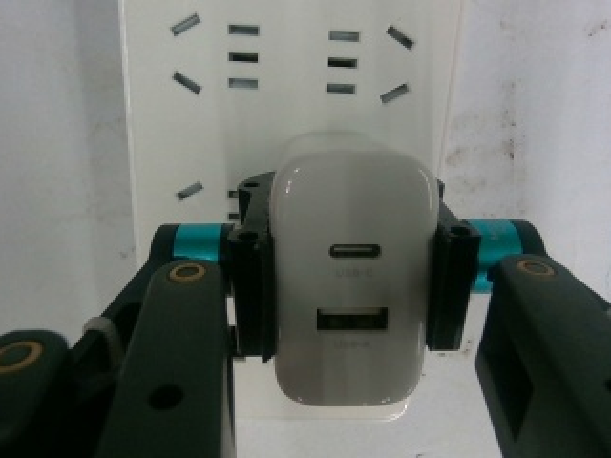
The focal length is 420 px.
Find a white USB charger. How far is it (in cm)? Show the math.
Pixel: (352, 287)
Opposite edges: (354, 142), (354, 405)
Size in the image = 405 - 142 = 263 px
Actual size: about 6.0 cm
Depth = focal length * actual size / size in the image = 420 * 6.0 / 263 = 9.6 cm
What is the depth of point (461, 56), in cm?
13.4
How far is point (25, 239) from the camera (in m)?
0.147
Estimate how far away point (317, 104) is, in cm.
10.8
